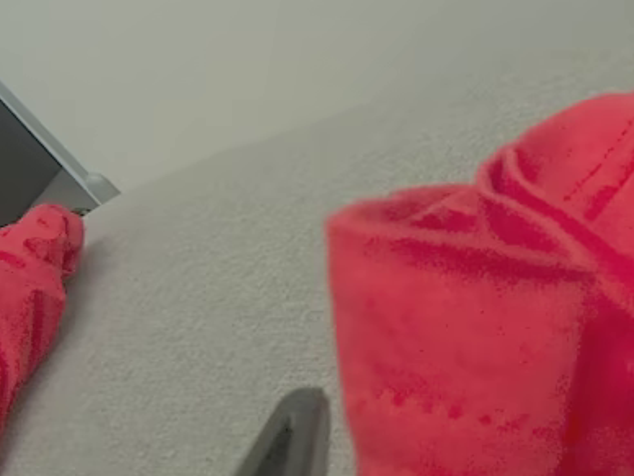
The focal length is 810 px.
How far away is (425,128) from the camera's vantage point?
0.347m

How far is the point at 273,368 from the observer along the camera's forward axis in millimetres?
260

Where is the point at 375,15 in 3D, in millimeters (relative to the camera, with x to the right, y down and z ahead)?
(55, -205, 779)

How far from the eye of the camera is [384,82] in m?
0.825

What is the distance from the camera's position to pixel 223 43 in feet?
2.923

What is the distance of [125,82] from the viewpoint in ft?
3.296

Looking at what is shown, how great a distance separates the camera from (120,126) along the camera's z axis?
3.510 ft

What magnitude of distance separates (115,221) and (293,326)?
0.269 meters

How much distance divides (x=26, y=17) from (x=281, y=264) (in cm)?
79.2

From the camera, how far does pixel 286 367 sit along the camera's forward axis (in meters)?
0.258

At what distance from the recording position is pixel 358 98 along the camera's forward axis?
858 mm

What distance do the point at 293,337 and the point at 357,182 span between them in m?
0.095

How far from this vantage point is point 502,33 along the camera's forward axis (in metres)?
0.724

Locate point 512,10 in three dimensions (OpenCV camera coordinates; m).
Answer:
(0.169, -0.195, 0.708)

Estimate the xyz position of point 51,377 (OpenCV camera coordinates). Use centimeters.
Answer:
(-11.8, 6.3, 37.1)

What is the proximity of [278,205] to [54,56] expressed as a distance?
0.739 m
